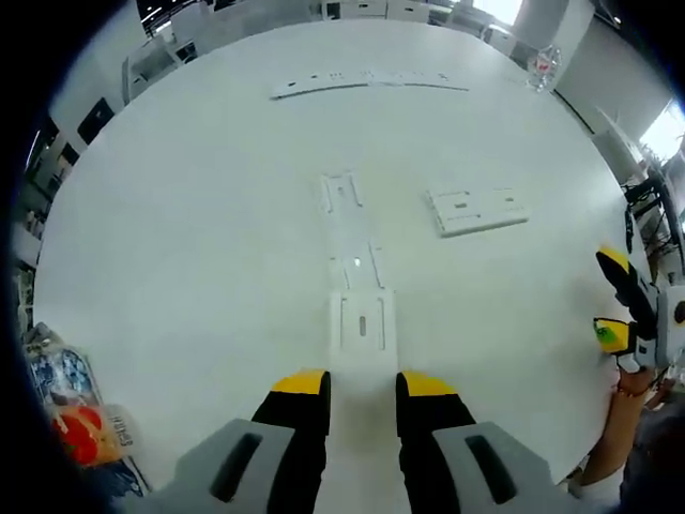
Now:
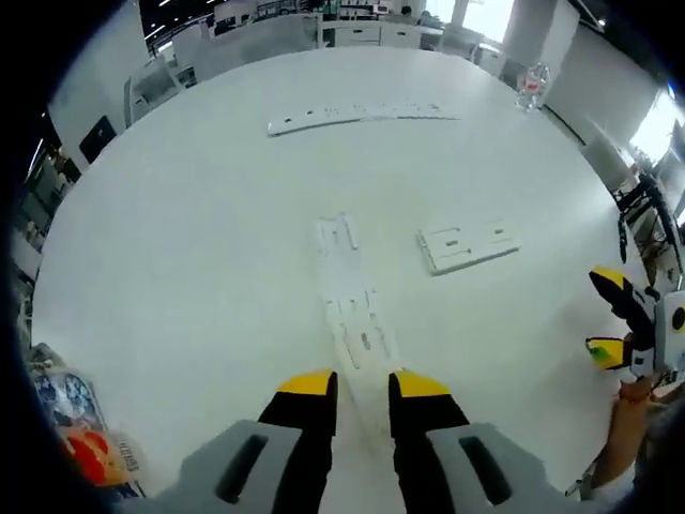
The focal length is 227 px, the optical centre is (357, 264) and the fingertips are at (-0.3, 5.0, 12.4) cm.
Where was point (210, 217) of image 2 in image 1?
[213, 179]
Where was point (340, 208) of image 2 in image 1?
[346, 166]
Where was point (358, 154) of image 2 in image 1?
[364, 117]
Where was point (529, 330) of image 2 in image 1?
[535, 301]
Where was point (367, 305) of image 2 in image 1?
[372, 263]
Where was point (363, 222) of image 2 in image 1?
[368, 181]
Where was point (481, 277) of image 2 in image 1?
[489, 245]
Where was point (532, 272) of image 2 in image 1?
[540, 243]
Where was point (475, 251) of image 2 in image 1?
[484, 216]
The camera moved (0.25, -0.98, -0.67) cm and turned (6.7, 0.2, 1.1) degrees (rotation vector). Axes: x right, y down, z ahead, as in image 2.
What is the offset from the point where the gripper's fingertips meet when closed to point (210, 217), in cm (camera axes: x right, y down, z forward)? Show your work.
In image 1: (213, 179)
Lens distortion: too large to triangulate
Depth by eye ≈ 16.3 cm
Right of the camera ≈ -12.7 cm
Down from the camera ≈ -4.1 cm
From the fingertips = (right, down, depth) − fingertips = (-12.7, -4.1, 16.3) − (-0.3, 5.0, 12.4) = (-12.4, -9.1, 3.9) cm
Between the fingers? no
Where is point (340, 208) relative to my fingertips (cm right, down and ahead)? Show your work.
In image 1: (346, 166)
Lens distortion: too large to triangulate
Depth by eye ≈ 16.7 cm
Right of the camera = (x − centre x) × depth / focal length = (340 − 357) × 16.7 / 227 = -1.3 cm
Down from the camera = (y − centre y) × depth / focal length = (208 − 264) × 16.7 / 227 = -4.1 cm
From the fingertips = (right, down, depth) − fingertips = (-1.3, -4.1, 16.7) − (-0.3, 5.0, 12.4) = (-1.0, -9.1, 4.3) cm
Between the fingers? no
